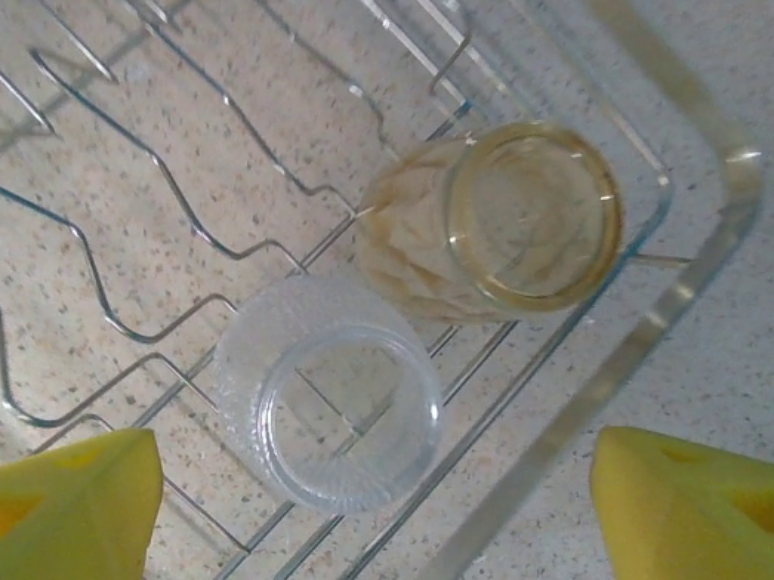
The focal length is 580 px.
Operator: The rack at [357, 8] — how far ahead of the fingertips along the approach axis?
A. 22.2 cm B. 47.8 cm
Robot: A.
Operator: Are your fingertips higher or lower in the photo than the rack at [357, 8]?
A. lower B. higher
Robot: A.
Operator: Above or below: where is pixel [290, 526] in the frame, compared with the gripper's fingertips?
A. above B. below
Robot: B.
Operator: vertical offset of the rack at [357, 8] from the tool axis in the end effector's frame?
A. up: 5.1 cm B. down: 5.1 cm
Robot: A.
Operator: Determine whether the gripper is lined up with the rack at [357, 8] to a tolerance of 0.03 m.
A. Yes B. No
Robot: B.
